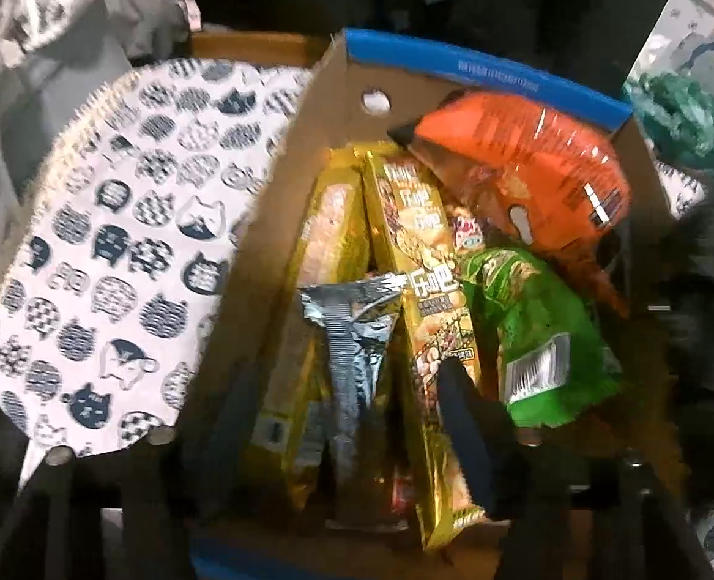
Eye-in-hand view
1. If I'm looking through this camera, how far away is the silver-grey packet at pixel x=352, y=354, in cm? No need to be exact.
Looks like 17 centimetres.
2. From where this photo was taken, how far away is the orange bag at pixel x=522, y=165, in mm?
167 millimetres from the camera.
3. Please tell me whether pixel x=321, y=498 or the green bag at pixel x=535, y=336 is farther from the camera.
Pixel x=321, y=498 is farther.
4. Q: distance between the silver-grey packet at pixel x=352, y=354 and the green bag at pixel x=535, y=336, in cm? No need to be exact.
Roughly 8 centimetres in a straight line.
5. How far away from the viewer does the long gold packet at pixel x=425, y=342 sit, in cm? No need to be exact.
17 centimetres or so.
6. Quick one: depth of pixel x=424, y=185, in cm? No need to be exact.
That's 21 centimetres.
